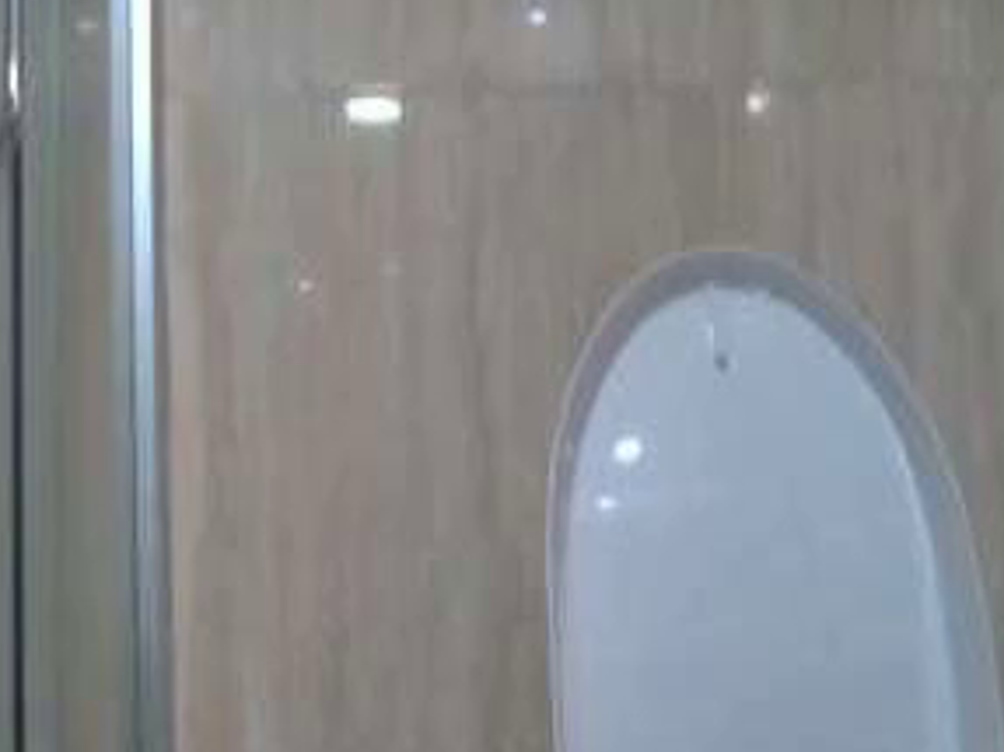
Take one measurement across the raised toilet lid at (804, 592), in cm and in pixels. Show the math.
Actual span ≈ 38.6 cm
Opposite edges: (547, 608), (976, 582)
Apparent span = sqrt((976 - 547)^2 + (608 - 582)^2) = 430 px
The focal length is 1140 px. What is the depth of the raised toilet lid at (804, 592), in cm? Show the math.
Depth = focal length * actual span / apparent span = 1140 * 38.6 / 430 = 102.3 cm
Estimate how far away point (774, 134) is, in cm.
136.7
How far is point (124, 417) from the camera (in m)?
1.229
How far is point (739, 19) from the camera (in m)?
1.375
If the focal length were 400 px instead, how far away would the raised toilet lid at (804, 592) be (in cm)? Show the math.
Depth = focal length * actual span / apparent span = 400 * 38.6 / 430 = 35.9 cm
